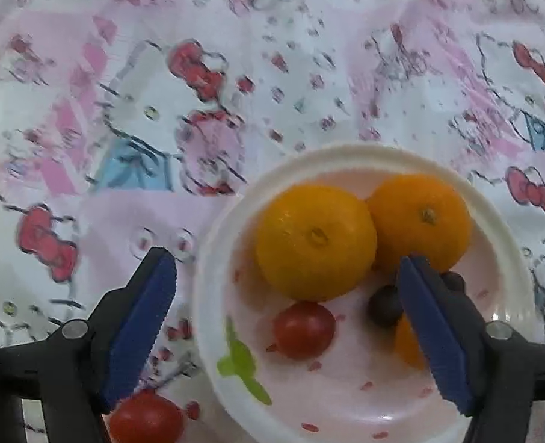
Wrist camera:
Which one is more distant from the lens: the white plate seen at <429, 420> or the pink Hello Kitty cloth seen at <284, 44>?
The pink Hello Kitty cloth
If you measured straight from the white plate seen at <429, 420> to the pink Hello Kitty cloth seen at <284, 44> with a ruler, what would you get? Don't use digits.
Twenty-seven centimetres
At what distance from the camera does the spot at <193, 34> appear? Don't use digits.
Twenty-six centimetres
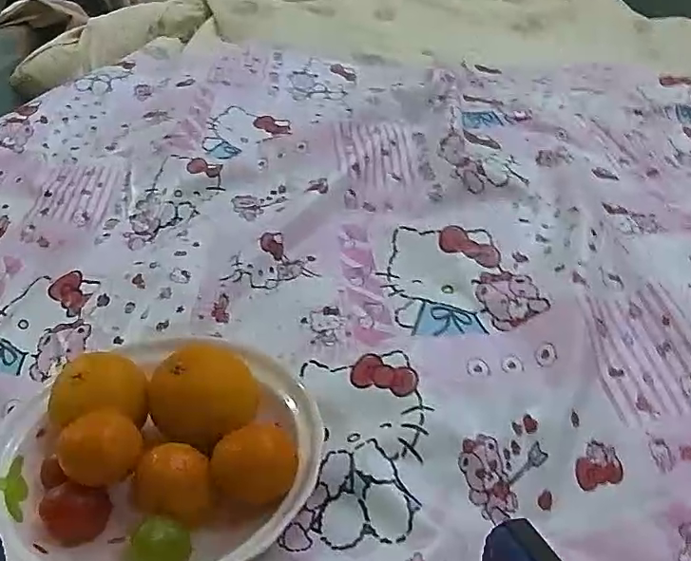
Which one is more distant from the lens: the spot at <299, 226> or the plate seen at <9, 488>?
The spot at <299, 226>
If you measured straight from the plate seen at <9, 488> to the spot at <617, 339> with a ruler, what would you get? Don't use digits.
Thirty-eight centimetres
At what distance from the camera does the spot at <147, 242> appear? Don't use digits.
Fifty-two centimetres
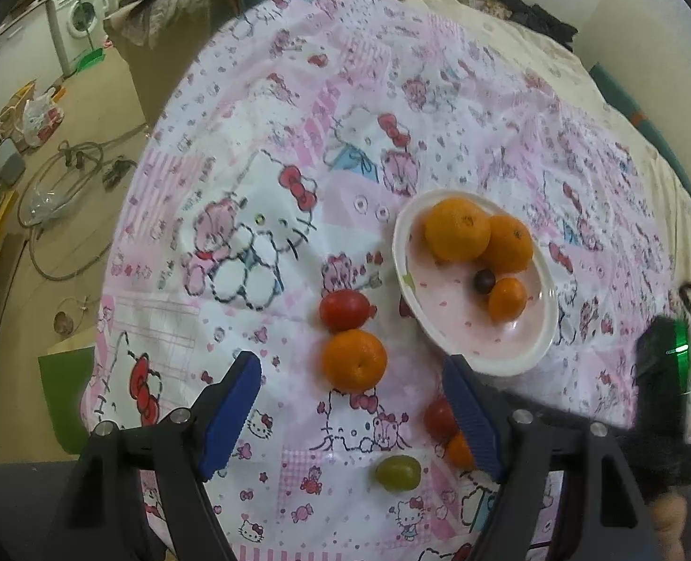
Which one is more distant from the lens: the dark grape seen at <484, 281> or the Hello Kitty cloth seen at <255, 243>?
The dark grape
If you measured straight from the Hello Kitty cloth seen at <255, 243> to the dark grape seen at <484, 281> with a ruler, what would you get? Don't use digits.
Twenty-one centimetres
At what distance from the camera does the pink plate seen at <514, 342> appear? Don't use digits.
Twenty-four centimetres
